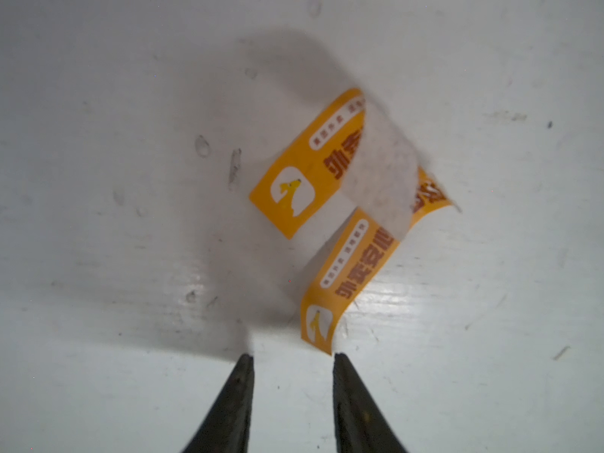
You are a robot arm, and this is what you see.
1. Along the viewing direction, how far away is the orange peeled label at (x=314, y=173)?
8 centimetres
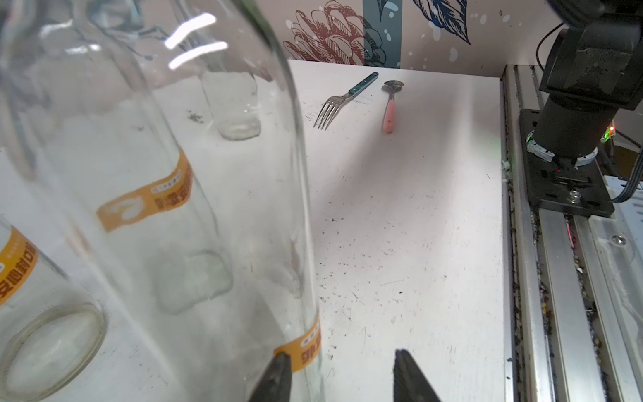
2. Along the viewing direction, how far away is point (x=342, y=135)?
41 centimetres
